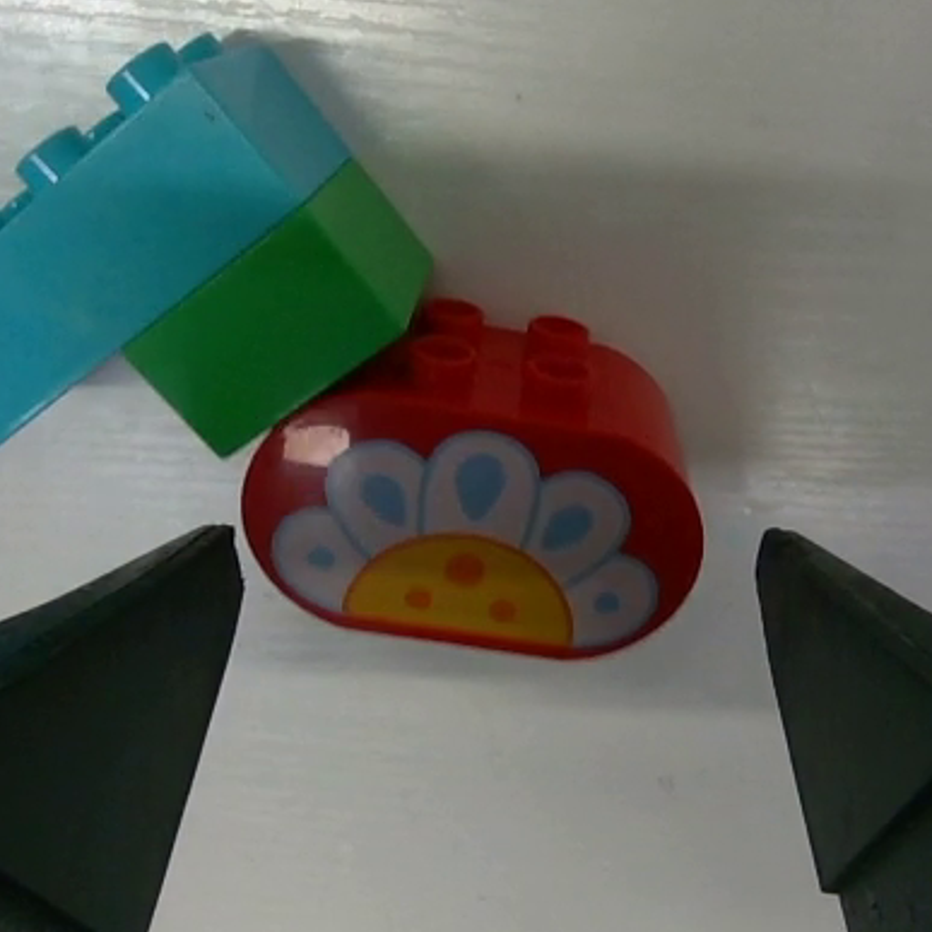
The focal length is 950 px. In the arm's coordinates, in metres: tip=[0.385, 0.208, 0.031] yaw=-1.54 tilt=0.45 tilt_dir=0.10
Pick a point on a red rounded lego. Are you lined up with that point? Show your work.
Red rounded lego: at (487, 492)
Where the gripper would land: (494, 552)
Offset right in the image ≈ 0.001 m
Offset up in the image ≈ 0.020 m
Image right, in the arm's axes = (cos(yaw), sin(yaw)) = (cos(-1.54), sin(-1.54)) = (0.031, -1.000)
Image up, in the arm's axes = (-sin(yaw), cos(yaw)) = (1.000, 0.031)
Move = offset right × image right + offset up × image up = 0.001 × (0.031, -1.000) + 0.020 × (1.000, 0.031) = (0.020, 0.000) m
Target = tip + move = (0.385, 0.208) + (0.020, 0.000) = (0.405, 0.208) m
Distance to move = √(0.020² + 0.000²) = 0.02000 m
Lined up (within 0.02 m)? 0.02000 ≥ 0.02, so no
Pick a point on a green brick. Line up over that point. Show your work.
Green brick: at (326, 287)
Where the gripper would land: (494, 552)
Offset right in the image ≈ -0.019 m
Offset up in the image ≈ 0.047 m
Image right, in the arm's axes = (cos(yaw), sin(yaw)) = (cos(-1.54), sin(-1.54)) = (0.031, -1.000)
Image up, in the arm's axes = (-sin(yaw), cos(yaw)) = (1.000, 0.031)
Move = offset right × image right + offset up × image up = -0.019 × (0.031, -1.000) + 0.047 × (1.000, 0.031) = (0.046, 0.020) m
Target = tip + move = (0.385, 0.208) + (0.046, 0.020) = (0.431, 0.228) m
Distance to move = √(0.046² + 0.020²) = 0.050 m
Lined up to begin with (within 0.02 m)? 0.050 ≥ 0.02, so no
